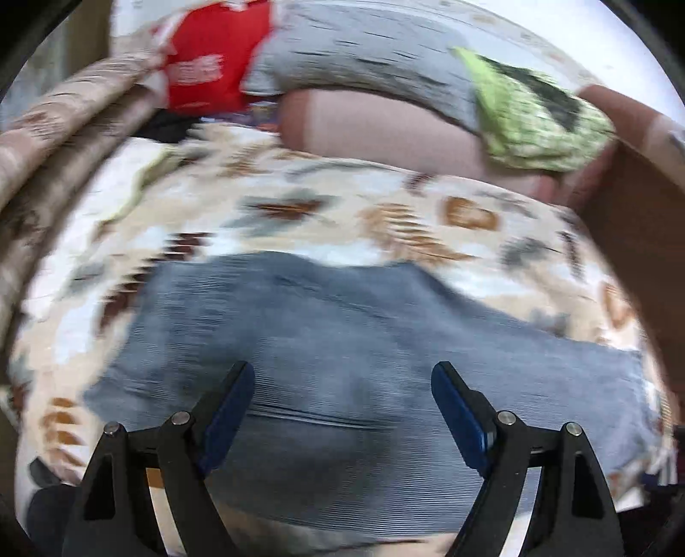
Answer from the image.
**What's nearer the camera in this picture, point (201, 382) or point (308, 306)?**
point (201, 382)

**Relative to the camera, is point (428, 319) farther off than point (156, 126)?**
no

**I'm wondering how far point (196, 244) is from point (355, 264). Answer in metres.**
0.192

